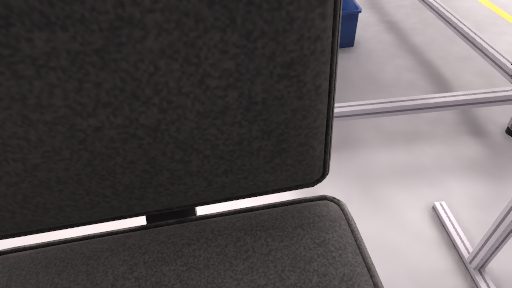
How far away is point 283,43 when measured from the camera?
0.949 ft

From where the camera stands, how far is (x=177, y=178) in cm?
36.1

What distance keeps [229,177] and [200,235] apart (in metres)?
0.077

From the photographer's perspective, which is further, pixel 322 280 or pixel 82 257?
pixel 82 257

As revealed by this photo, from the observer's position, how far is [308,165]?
0.391 metres

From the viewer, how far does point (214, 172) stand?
36.6 cm

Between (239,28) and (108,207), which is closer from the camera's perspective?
(239,28)

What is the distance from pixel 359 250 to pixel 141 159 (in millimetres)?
255

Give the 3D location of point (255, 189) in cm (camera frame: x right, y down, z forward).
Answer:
(-0.1, 5.4, 39.9)

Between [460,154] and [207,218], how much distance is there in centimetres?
96.6

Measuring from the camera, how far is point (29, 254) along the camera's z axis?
0.393m

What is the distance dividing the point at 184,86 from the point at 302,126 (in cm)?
12.7

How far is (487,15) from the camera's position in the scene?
1.764 m

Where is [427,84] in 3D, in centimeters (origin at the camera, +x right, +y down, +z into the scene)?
(68.9, -23.9, 135.7)

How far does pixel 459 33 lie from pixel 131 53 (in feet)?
4.686

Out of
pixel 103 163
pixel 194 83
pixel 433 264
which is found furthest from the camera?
pixel 433 264

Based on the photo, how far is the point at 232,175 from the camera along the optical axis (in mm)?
374

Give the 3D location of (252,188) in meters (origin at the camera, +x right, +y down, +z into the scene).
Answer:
(-0.004, 0.052, 0.397)

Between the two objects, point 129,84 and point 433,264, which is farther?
point 433,264

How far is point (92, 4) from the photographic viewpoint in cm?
25.2

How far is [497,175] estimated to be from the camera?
39.48 inches

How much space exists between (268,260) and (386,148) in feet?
2.839

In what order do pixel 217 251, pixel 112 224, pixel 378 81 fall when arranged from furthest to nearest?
pixel 378 81 > pixel 112 224 > pixel 217 251
